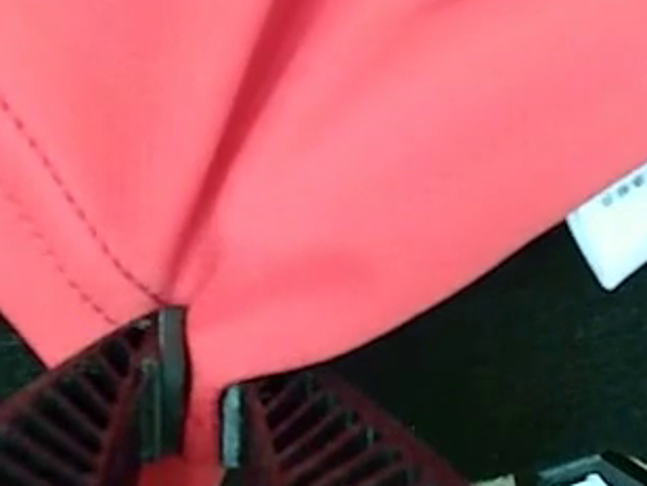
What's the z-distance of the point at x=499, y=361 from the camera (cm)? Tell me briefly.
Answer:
17.8 centimetres.
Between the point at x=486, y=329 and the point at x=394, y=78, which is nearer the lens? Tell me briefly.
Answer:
The point at x=394, y=78 is closest.
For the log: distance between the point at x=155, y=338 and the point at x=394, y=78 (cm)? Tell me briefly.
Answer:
I'd say 4.6 centimetres.
